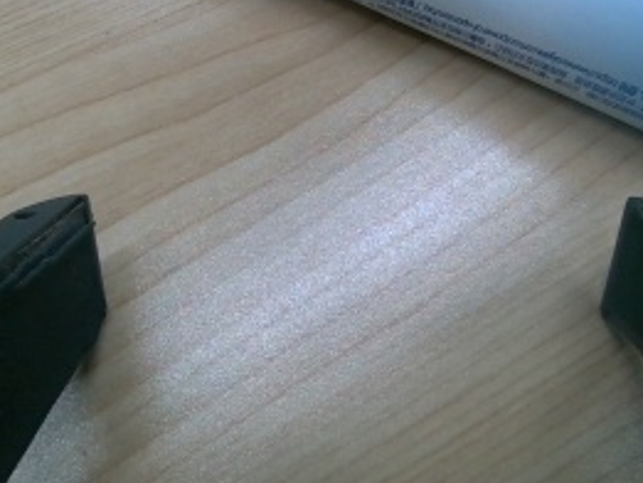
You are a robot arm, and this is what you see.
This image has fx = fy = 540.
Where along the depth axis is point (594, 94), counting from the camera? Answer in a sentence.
Point (594, 94) is at a depth of 4.1 inches.
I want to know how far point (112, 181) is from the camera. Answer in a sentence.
Point (112, 181) sits 4.2 inches from the camera.
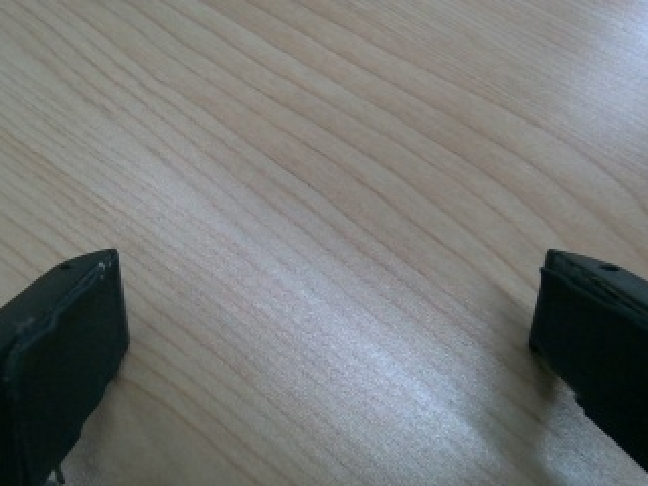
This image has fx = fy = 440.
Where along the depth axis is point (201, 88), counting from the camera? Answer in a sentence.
Point (201, 88) is at a depth of 5.2 inches.
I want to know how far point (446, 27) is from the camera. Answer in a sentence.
Point (446, 27) sits 5.9 inches from the camera.
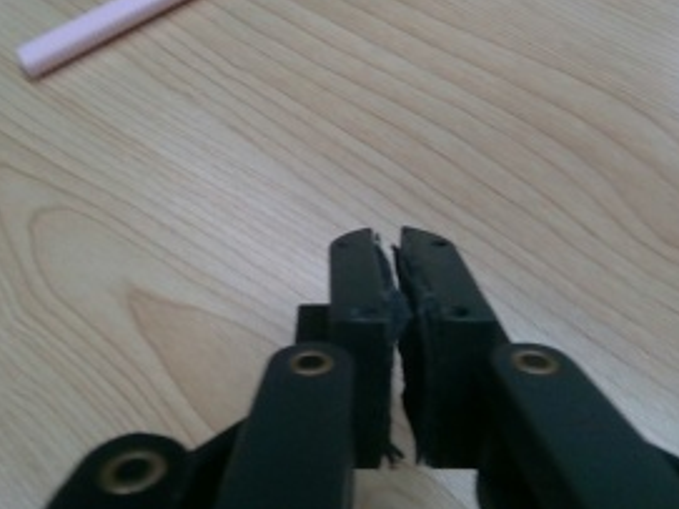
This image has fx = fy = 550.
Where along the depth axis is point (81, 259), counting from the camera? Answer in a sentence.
Point (81, 259) is at a depth of 5.9 inches.
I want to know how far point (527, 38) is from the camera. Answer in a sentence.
Point (527, 38) sits 6.9 inches from the camera.
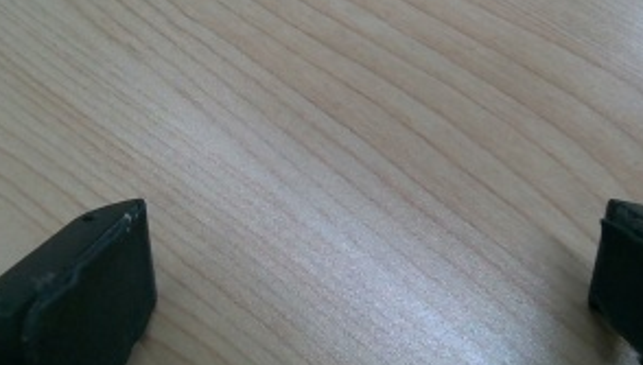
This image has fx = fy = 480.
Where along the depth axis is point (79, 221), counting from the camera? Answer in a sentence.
Point (79, 221) is at a depth of 3.0 inches.
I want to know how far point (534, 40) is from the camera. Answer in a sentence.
Point (534, 40) sits 5.1 inches from the camera.
